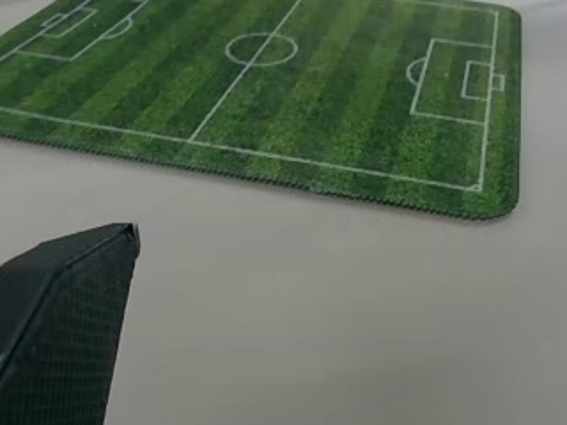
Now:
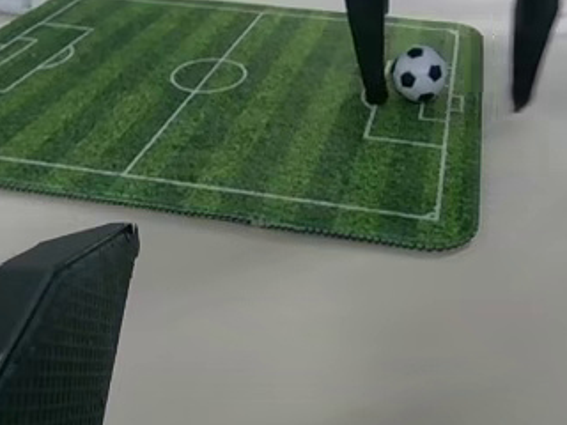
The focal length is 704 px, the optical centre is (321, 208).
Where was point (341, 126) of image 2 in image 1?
[388, 101]
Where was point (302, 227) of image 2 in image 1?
[356, 194]
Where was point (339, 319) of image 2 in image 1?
[393, 278]
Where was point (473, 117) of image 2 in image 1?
[514, 96]
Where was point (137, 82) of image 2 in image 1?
[194, 54]
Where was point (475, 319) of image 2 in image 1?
[516, 282]
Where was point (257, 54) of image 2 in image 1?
[306, 29]
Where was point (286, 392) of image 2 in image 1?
[349, 339]
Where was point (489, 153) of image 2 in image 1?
[528, 131]
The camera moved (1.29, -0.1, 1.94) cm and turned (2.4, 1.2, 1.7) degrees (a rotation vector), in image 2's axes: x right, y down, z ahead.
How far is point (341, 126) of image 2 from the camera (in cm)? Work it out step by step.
In image 1: (388, 101)
Lens distortion: small
Corrected for the turn = (388, 101) rotated by (-2.4, -1.2, -1.7) degrees = (370, 129)
Disparity in x = 370 − 341 = 29 px
Pixels from centre = 370 − 321 = 49 px
Depth = (focal length × move right − pixels from centre × move ahead) ÷ disparity = (704 × 1.29 − 49 × 1.94) ÷ 29 = (908.16 − 95.06) ÷ 29 = 813.1 ÷ 29 = 28.0 cm
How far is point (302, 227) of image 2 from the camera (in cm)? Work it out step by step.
In image 1: (356, 194)
Lens distortion: small
Corrected for the turn = (356, 194) rotated by (-2.4, -1.2, -1.7) degrees = (341, 223)
Disparity in x = 341 − 302 = 39 px
Pixels from centre = 341 − 321 = 20 px
Depth = (focal length × move right − pixels from centre × move ahead) ÷ disparity = (704 × 1.29 − 20 × 1.94) ÷ 39 = (908.16 − 38.8) ÷ 39 = 869.36 ÷ 39 = 22.3 cm
